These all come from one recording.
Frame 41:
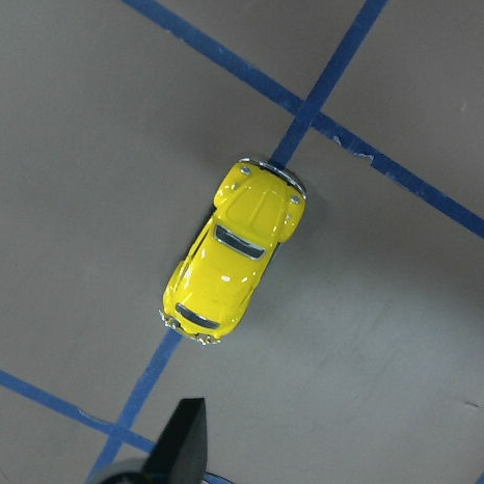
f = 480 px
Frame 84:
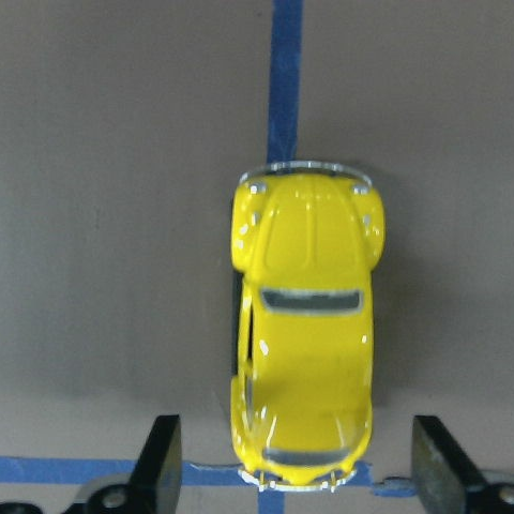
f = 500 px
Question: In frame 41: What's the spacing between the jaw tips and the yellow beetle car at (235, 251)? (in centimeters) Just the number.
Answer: 12.1

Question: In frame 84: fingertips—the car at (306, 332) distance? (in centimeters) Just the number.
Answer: 4.3

